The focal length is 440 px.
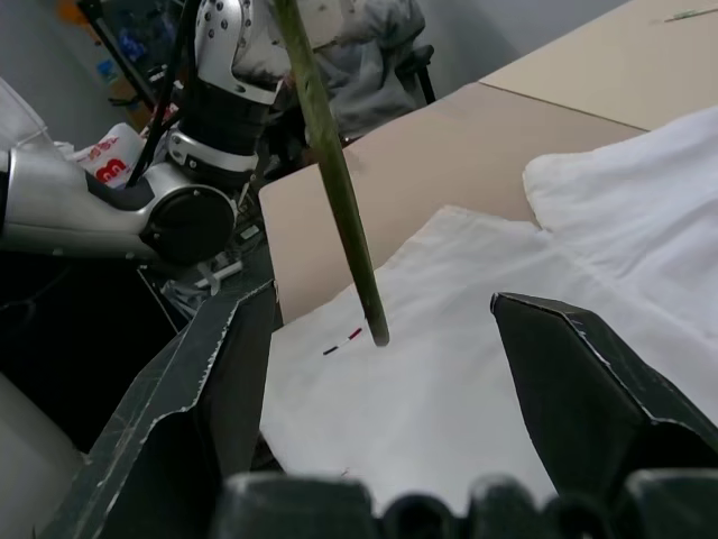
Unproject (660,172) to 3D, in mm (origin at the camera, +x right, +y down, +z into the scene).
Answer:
(233, -73, 332)

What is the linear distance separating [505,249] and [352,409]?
166mm

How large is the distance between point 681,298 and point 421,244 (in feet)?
0.629

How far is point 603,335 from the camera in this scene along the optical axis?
7.0cm

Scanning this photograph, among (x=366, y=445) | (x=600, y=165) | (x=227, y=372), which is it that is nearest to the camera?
(x=227, y=372)

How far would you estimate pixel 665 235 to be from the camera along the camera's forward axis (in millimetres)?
285

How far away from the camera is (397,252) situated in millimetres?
393

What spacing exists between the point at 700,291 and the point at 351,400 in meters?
0.217

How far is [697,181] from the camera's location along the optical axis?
1.023 ft

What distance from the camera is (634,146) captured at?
1.215 ft

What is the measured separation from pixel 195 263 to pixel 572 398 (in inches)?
11.67

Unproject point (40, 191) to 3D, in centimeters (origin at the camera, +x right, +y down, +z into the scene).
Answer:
(-19.2, -4.7, 26.9)

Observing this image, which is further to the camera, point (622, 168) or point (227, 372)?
point (622, 168)

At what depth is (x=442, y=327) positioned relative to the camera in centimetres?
31.0

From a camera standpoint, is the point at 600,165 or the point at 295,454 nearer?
the point at 295,454

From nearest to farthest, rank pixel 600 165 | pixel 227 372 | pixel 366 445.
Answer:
pixel 227 372, pixel 366 445, pixel 600 165

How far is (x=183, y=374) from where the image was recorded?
0.202 feet

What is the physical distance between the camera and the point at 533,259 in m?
0.318

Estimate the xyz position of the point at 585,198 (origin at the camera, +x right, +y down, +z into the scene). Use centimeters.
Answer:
(18.2, -5.5, 34.5)

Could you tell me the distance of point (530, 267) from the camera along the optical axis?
0.315 metres

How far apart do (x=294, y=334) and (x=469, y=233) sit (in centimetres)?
16.8

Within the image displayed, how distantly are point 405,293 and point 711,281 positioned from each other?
0.192 m
